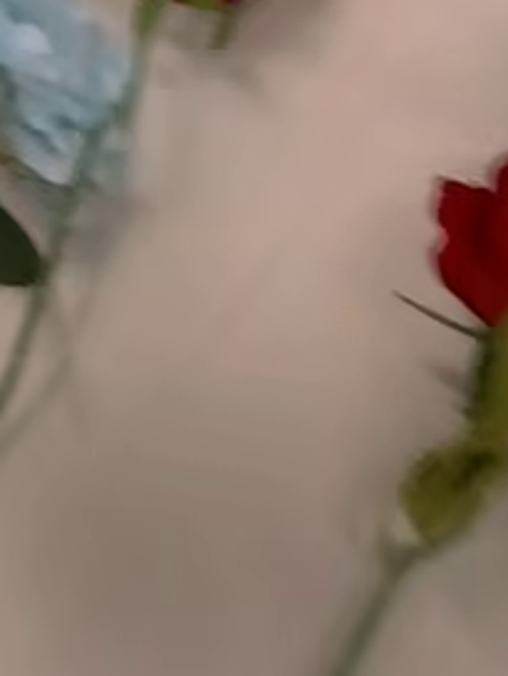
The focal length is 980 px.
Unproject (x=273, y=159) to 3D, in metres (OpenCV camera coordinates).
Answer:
(0.008, -0.075, 0.408)

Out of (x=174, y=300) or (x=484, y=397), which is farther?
(x=174, y=300)

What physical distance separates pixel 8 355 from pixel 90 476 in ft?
0.25

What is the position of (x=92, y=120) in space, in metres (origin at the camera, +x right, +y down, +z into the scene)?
(-0.069, -0.094, 0.410)

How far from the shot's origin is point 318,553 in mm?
367

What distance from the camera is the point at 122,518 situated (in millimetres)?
407

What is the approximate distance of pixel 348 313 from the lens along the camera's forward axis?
380 mm

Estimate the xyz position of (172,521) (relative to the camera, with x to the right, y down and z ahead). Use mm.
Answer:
(-33, 72, 397)

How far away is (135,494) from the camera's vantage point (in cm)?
40.7

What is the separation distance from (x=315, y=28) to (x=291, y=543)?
0.691 feet

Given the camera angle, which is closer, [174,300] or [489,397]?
[489,397]

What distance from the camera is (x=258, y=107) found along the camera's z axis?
1.371 ft

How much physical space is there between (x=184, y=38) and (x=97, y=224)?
0.10 metres

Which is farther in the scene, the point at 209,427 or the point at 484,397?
the point at 209,427

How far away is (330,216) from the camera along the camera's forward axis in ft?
1.28

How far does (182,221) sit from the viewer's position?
1.388ft

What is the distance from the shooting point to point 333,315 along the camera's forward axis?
0.38m

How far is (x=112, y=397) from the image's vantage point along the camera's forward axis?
42.1 centimetres

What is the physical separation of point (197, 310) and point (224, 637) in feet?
0.41

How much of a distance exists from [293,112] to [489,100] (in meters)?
0.08

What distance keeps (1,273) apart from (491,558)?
204 millimetres
